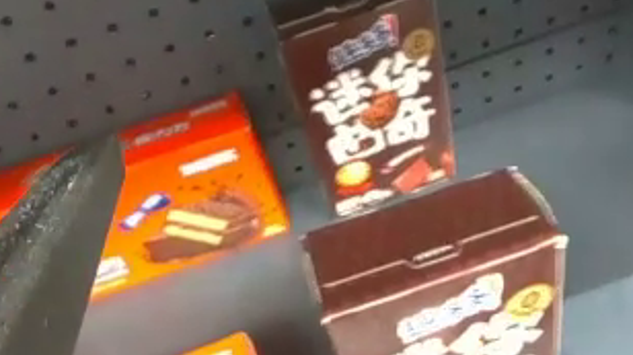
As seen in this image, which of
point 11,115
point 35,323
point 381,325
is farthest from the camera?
point 11,115

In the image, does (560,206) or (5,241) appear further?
(560,206)

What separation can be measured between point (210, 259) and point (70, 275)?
38.1 cm

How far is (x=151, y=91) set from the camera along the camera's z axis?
1.412ft

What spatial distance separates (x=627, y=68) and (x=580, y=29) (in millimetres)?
63

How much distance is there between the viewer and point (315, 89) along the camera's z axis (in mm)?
398

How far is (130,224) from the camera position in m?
0.434

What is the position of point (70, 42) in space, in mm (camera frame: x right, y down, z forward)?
(-142, -78, 397)

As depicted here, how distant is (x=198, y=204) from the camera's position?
0.437 m

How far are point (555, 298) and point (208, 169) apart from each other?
0.232 metres

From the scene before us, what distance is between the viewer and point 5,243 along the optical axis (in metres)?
0.091

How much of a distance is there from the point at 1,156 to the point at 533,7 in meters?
0.361

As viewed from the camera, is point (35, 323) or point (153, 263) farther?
point (153, 263)

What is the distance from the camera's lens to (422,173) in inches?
18.29

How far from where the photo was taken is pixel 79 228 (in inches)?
3.93

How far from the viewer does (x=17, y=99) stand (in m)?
0.407

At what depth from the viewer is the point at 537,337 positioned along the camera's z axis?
27.5cm

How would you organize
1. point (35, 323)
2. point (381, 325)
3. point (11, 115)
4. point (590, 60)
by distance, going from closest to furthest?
point (35, 323)
point (381, 325)
point (11, 115)
point (590, 60)

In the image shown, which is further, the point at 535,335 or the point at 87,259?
the point at 535,335

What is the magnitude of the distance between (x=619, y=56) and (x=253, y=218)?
0.982 ft

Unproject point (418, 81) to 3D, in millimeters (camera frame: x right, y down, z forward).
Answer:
(62, -58, 413)

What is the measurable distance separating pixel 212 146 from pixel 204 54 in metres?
0.059

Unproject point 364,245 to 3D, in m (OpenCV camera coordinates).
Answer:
(0.018, 0.025, 0.250)
